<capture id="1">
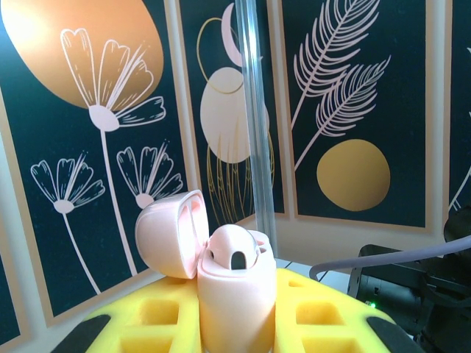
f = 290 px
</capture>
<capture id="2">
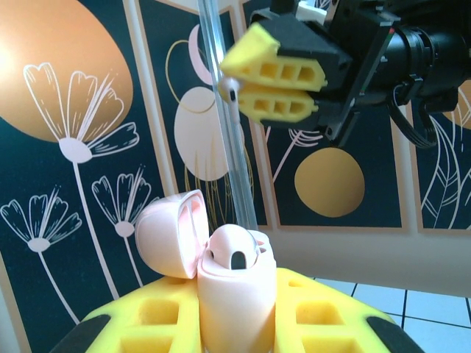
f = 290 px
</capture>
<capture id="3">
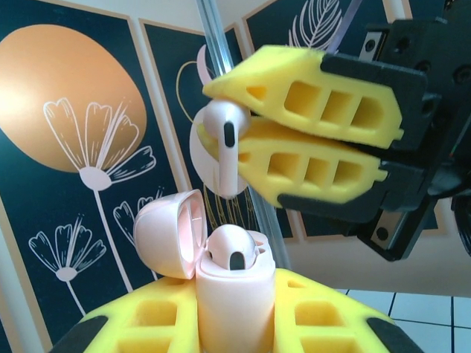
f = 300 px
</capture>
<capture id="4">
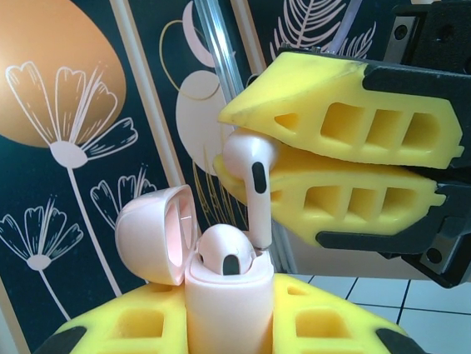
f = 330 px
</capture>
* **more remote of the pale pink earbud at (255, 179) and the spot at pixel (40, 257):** The spot at pixel (40, 257)
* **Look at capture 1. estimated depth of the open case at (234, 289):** 66 mm
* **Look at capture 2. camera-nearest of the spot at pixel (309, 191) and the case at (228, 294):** The case at (228, 294)
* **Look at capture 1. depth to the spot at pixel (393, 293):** 257 mm
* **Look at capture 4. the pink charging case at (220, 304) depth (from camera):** 68 mm
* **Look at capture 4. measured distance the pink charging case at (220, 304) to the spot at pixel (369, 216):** 56 mm
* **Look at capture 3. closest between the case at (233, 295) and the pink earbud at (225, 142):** The case
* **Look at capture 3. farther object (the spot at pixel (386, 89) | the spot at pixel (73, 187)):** The spot at pixel (73, 187)
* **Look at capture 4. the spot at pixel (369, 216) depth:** 100 mm
